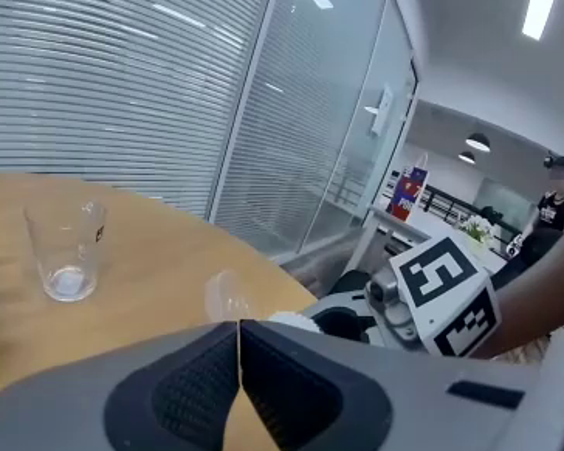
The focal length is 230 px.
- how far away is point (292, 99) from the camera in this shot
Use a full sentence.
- Point (292, 99) appears at a camera distance of 107.4 centimetres.
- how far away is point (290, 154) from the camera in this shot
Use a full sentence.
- Point (290, 154) appears at a camera distance of 128.5 centimetres.
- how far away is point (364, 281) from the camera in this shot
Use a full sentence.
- Point (364, 281) appears at a camera distance of 113.2 centimetres.
